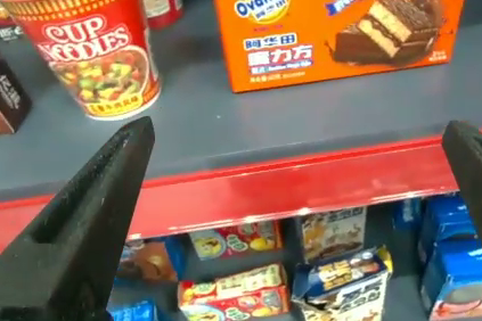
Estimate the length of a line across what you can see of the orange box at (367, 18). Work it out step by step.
Actual size ≈ 19.8 cm
Edges: (218, 18), (459, 18)
Apparent size = 459 − 218 = 241 px
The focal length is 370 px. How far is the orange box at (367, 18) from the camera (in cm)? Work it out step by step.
Depth = focal length × actual size ÷ apparent size = 370 × 19.8 ÷ 241 = 30.4 cm
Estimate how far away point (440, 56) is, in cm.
31.7
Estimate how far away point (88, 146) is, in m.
0.298
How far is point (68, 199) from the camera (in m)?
0.087
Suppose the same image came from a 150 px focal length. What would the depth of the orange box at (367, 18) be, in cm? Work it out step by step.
Depth = focal length × actual size ÷ apparent size = 150 × 19.8 ÷ 241 = 12.3 cm
